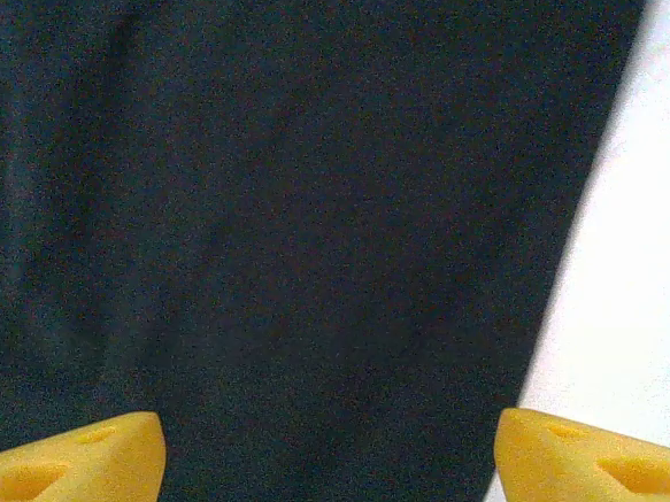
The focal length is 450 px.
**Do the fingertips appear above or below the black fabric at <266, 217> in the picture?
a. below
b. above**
a

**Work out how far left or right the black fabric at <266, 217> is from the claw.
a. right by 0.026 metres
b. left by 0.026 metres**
b

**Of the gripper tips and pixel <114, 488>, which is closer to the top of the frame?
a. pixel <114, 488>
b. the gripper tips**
b

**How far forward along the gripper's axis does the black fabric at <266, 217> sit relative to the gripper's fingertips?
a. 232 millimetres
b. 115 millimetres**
b

